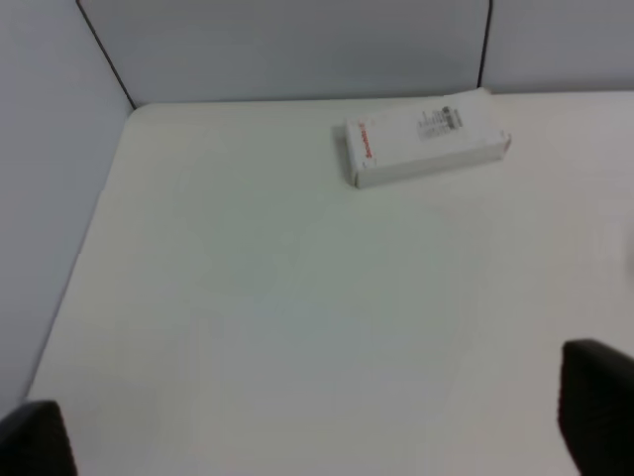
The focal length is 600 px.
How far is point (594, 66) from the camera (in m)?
0.63
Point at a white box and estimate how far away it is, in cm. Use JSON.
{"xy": [426, 139], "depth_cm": 60.2}
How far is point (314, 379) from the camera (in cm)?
50.7
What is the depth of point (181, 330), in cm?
54.5
